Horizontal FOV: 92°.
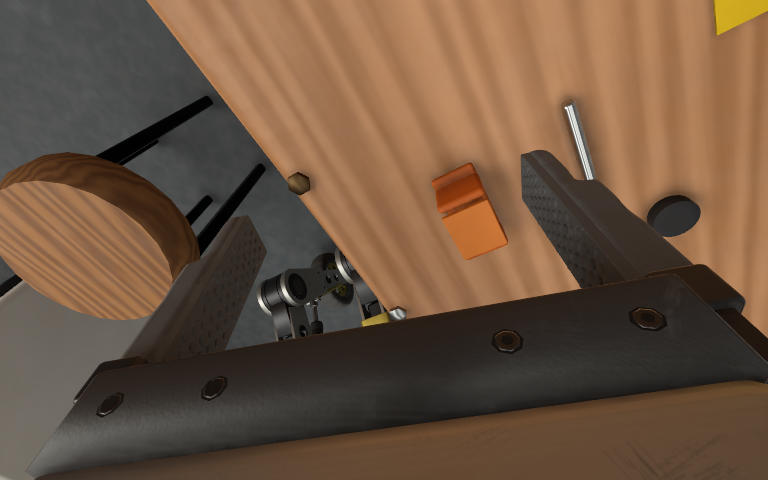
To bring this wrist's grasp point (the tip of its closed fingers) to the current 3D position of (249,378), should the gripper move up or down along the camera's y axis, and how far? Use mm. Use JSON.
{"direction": "down", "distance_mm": 38}

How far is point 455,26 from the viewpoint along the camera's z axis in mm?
336

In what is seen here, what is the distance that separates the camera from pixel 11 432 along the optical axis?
1.090 m

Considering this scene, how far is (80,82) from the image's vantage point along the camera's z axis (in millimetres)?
1081

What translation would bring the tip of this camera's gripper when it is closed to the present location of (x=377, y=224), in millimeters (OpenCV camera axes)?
(-8, -6, 309)

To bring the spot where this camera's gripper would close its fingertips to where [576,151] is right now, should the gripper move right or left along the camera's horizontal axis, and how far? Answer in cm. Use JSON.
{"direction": "right", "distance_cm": 20.1}

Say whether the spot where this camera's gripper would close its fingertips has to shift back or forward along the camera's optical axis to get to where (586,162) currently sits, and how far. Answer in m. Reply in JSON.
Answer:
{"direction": "forward", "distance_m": 0.236}

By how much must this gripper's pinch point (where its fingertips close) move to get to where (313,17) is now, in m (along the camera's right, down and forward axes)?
(-0.064, -0.190, 0.185)

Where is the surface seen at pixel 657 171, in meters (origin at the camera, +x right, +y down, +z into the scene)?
(0.300, -0.075, 0.405)

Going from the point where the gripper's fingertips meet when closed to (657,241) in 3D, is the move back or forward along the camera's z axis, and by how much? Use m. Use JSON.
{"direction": "back", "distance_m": 0.067}

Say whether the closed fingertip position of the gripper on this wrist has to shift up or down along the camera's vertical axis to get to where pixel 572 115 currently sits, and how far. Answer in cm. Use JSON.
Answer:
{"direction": "up", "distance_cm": 10.8}

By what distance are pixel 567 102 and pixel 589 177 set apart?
8.8 centimetres

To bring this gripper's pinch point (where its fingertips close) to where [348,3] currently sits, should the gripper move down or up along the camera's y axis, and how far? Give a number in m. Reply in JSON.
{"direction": "up", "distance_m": 0.198}

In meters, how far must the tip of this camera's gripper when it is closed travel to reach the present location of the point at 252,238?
0.056

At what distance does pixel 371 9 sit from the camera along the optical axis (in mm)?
332

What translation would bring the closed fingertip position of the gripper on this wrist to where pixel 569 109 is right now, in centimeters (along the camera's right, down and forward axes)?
(18.1, -11.3, 20.7)

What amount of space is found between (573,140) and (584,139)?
0.010m

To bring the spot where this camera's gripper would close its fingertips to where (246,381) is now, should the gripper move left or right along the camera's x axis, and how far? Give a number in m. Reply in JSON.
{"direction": "left", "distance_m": 0.024}

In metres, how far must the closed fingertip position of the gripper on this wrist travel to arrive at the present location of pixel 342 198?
0.296
